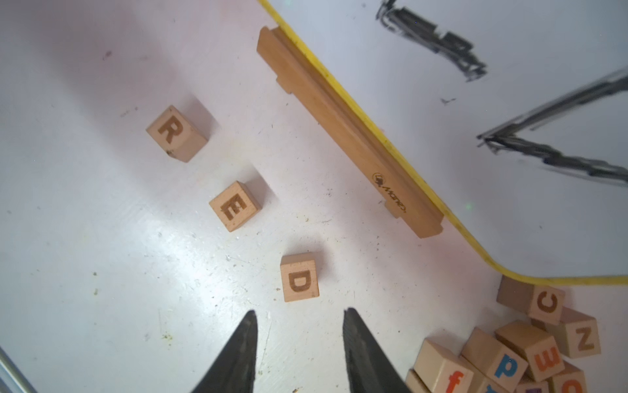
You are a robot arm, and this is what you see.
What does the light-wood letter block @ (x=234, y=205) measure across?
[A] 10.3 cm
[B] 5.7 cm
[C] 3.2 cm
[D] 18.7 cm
C
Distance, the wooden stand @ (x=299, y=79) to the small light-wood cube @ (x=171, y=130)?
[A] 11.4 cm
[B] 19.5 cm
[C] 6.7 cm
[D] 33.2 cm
A
